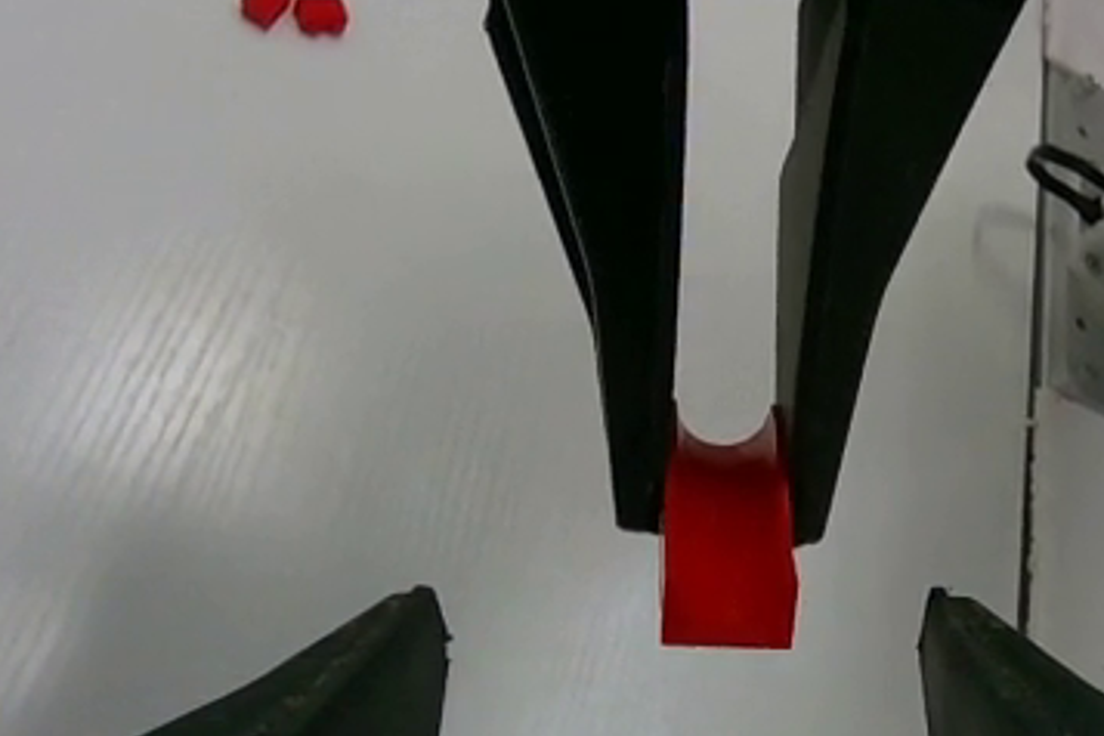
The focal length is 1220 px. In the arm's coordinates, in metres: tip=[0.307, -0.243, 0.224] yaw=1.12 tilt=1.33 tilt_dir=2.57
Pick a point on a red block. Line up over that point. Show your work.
Red block: pixel (725, 524)
Where the gripper would land: (677, 628)
Offset right in the picture ≈ 0.002 m
Offset up in the picture ≈ 0.011 m
Picture right, in the arm's axes = (cos(yaw), sin(yaw)) = (cos(1.12), sin(1.12)) = (0.436, 0.900)
Picture up, in the arm's axes = (-sin(yaw), cos(yaw)) = (-0.900, 0.436)
Move = offset right × picture right + offset up × picture up = 0.002 × (0.436, 0.900) + 0.011 × (-0.900, 0.436) = (-0.009, 0.007) m
Target = tip + move = (0.307, -0.243) + (-0.009, 0.007) = (0.298, -0.236) m
Distance to move = √((-0.009)² + 0.007²) = 0.011 m
Lined up before the move (within 0.02 m)? 0.011 < 0.02, so yes
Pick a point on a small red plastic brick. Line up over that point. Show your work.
Small red plastic brick: pixel (264, 4)
Where the gripper would land: (677, 628)
Offset right in the picture ≈ -0.062 m
Offset up in the picture ≈ 0.269 m
Picture right, in the arm's axes = (cos(yaw), sin(yaw)) = (cos(1.12), sin(1.12)) = (0.436, 0.900)
Picture up, in the arm's axes = (-sin(yaw), cos(yaw)) = (-0.900, 0.436)
Move = offset right × picture right + offset up × picture up = -0.062 × (0.436, 0.900) + 0.269 × (-0.900, 0.436) = (-0.269, 0.061) m
Target = tip + move = (0.307, -0.243) + (-0.269, 0.061) = (0.038, -0.182) m
Distance to move = √((-0.269)² + 0.061²) = 0.276 m
Lined up before the move (within 0.02 m)? 0.276 ≥ 0.02, so no
